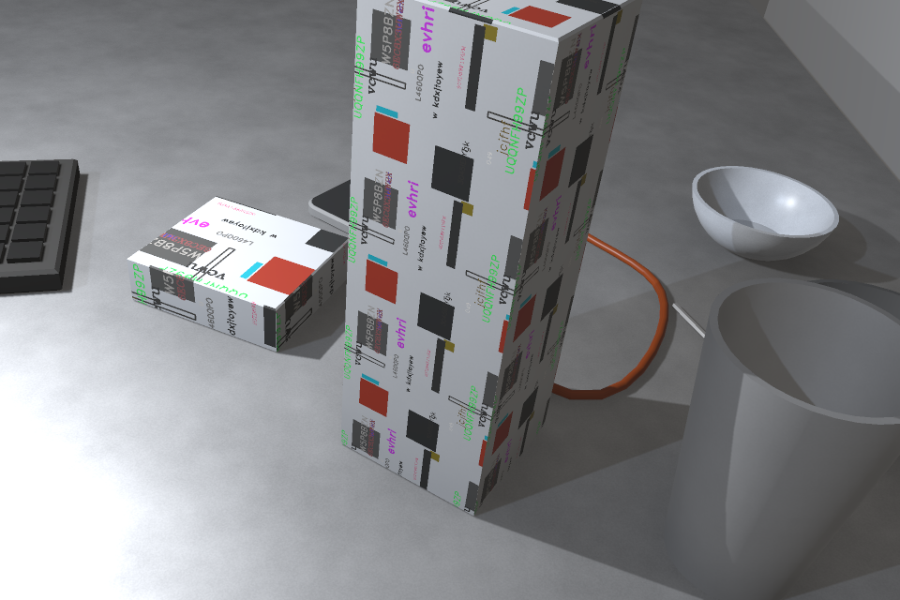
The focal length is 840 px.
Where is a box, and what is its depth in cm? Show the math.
Location: (240, 271)
Edge pixels: (152, 241), (327, 299)
Size in pixels = √((327 − 152)² + (299 − 241)²) = 184 px
Real size ≈ 9.7 cm
Depth = focal length × real size / size in pixels = 840 × 9.7 / 184 = 44.3 cm
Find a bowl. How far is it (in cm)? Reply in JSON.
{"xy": [761, 211], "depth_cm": 58.9}
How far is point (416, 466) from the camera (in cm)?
36.2
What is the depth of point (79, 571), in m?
0.317
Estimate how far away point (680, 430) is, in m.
0.414
